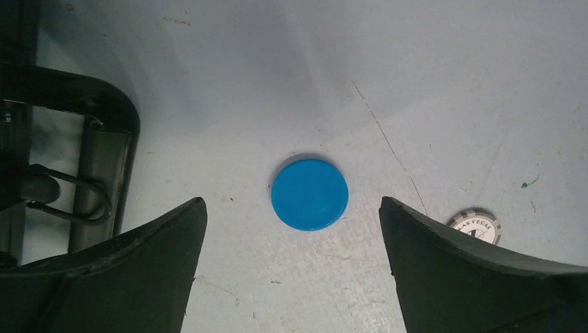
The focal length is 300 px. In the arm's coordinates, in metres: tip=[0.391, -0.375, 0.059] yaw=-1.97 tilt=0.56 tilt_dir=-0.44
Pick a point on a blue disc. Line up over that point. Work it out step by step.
Blue disc: pixel (309, 193)
Going straight down, the gripper lands at: (291, 174)
Error right in the image ≈ 0.011 m
Error up in the image ≈ -0.014 m
Image right, in the arm's axes = (cos(yaw), sin(yaw)) = (cos(-1.97), sin(-1.97)) = (-0.389, -0.921)
Image up, in the arm's axes = (-sin(yaw), cos(yaw)) = (0.921, -0.389)
Move = error right × image right + error up × image up = 0.011 × (-0.389, -0.921) + (-0.014) × (0.921, -0.389) = (-0.017, -0.005) m
Goal = tip + move = (0.391, -0.375) + (-0.017, -0.005) = (0.374, -0.380) m
Distance to move = √((-0.017)² + (-0.005)²) = 0.018 m
Lined up before the move (within 0.02 m)? 0.018 < 0.02, so yes
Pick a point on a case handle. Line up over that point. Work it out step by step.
Case handle: pixel (69, 187)
Going straight down, the gripper lands at: (291, 174)
Error right in the image ≈ -0.131 m
Error up in the image ≈ -0.002 m
Image right, in the arm's axes = (cos(yaw), sin(yaw)) = (cos(-1.97), sin(-1.97)) = (-0.389, -0.921)
Image up, in the arm's axes = (-sin(yaw), cos(yaw)) = (0.921, -0.389)
Move = error right × image right + error up × image up = -0.131 × (-0.389, -0.921) + (-0.002) × (0.921, -0.389) = (0.049, 0.121) m
Goal = tip + move = (0.391, -0.375) + (0.049, 0.121) = (0.440, -0.254) m
Distance to move = √(0.049² + 0.121²) = 0.131 m
Lined up before the move (within 0.02 m)? 0.131 ≥ 0.02, so no
